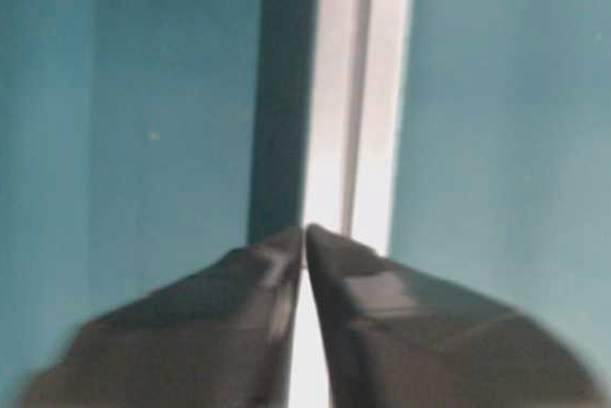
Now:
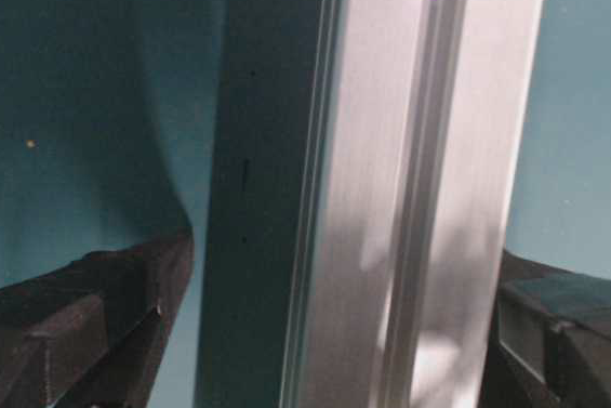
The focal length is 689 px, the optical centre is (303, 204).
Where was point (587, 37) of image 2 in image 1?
[459, 70]
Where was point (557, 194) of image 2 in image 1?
[447, 157]
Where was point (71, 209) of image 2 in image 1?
[177, 171]
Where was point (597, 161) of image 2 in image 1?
[469, 138]
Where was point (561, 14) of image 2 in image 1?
[444, 58]
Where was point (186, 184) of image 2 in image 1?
[240, 156]
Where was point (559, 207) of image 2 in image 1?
[449, 165]
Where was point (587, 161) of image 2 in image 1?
[463, 138]
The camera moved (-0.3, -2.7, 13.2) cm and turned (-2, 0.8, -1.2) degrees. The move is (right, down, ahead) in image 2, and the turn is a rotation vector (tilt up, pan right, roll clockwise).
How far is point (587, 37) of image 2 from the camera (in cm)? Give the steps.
In image 1: (459, 70)
Lens distortion: small
With the camera's turn undone = (459, 70) rotated by (2, -0.8, 1.2) degrees = (453, 49)
Disparity in x = 453 − 587 = -134 px
Pixels from centre = 453 − 303 = 150 px
Depth = (focal length × move right − pixels from centre × move ahead) / disparity = (689 × (-0.3) − 150 × 13.2) / (-134) = (-206.7 − 1980) / (-134) = -2186.7 / (-134) = 16.3 cm
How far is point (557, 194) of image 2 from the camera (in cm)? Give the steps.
In image 1: (447, 157)
Lens distortion: small
With the camera's turn undone = (447, 157) rotated by (2, -0.8, 1.2) degrees = (439, 136)
Disparity in x = 439 − 557 = -118 px
Pixels from centre = 439 − 303 = 136 px
Depth = (focal length × move right − pixels from centre × move ahead) / disparity = (689 × (-0.3) − 136 × 13.2) / (-118) = (-206.7 − 1795.2) / (-118) = -2001.9 / (-118) = 17.0 cm
